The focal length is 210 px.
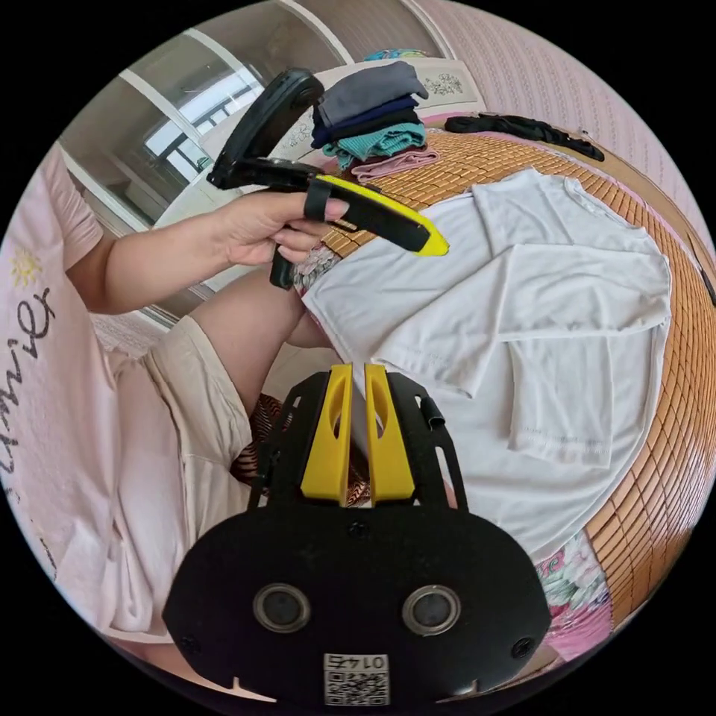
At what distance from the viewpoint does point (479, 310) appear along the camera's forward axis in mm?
216

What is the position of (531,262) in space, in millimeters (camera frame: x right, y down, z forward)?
(238, -140, 203)

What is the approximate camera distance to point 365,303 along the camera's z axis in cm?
29.5

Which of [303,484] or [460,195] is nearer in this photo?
[303,484]

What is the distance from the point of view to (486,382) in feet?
0.631

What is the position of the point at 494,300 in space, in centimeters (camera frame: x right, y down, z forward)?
(16.5, -7.8, 21.1)

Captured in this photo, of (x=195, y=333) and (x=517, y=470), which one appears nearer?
(x=517, y=470)

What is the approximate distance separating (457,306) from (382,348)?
0.341 ft

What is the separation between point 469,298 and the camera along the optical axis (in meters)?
0.225

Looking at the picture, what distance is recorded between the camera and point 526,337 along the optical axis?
0.182 metres

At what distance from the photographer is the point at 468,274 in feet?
0.780

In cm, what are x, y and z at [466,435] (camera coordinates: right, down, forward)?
(11.1, 6.9, 18.6)

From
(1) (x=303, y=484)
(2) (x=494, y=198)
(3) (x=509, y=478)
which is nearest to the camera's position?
(1) (x=303, y=484)

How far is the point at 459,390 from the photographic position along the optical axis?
0.662 feet

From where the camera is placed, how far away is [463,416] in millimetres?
193

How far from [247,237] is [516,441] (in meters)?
0.302

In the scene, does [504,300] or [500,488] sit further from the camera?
[504,300]

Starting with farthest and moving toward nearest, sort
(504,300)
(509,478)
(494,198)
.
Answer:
(494,198)
(504,300)
(509,478)

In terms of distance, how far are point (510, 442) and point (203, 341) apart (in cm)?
42.1

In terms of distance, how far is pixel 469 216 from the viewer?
0.273 m

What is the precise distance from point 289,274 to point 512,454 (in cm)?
28.4

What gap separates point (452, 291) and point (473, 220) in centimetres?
17.0

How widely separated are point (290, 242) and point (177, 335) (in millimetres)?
271
